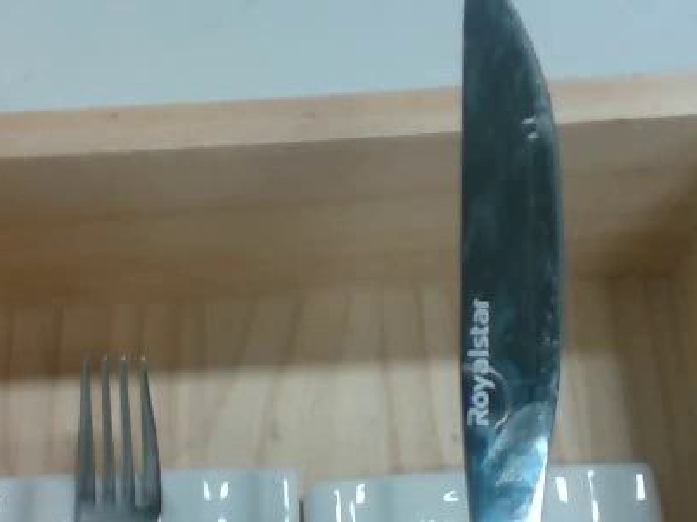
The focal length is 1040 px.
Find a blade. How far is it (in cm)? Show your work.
Position in the image: (504, 310)
Endpoints: (460, 280), (561, 280)
Apparent span = 561 - 460 = 101 px
Real span ≈ 1.7 cm
Distance from the camera = focal length · real span / apparent span = 1040 · 1.7 / 101 = 17.5 cm
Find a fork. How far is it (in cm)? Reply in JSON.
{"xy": [116, 519], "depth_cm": 34.1}
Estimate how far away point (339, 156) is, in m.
0.309
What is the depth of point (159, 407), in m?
0.371
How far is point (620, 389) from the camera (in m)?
0.365
